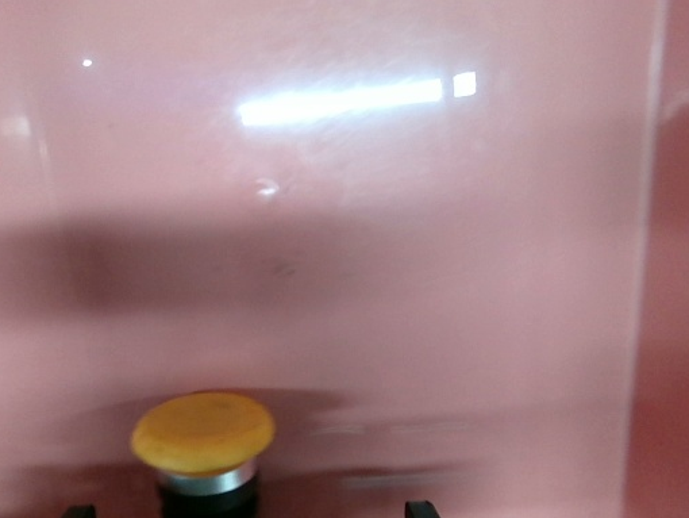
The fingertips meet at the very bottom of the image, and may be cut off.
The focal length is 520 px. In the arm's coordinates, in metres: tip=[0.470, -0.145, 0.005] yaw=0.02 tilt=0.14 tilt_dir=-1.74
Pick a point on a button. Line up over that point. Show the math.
Button: at (204, 457)
Going straight down, the gripper lands at: (252, 515)
Gap right in the image ≈ -0.009 m
Gap up in the image ≈ 0.031 m
Image right, in the arm's axes = (cos(yaw), sin(yaw)) = (cos(0.02), sin(0.02)) = (1.000, 0.020)
Image up, in the arm's axes = (-sin(yaw), cos(yaw)) = (-0.020, 1.000)
Move = gap right * image right + gap up * image up = -0.009 * (1.000, 0.020) + 0.031 * (-0.020, 1.000) = (-0.010, 0.031) m
New position = tip + move = (0.470, -0.145) + (-0.010, 0.031) = (0.460, -0.114) m
Distance to move = sqrt((-0.010)^2 + 0.031^2) = 0.033 m
Lined up already (within 0.02 m)? 0.033 >= 0.02, so no
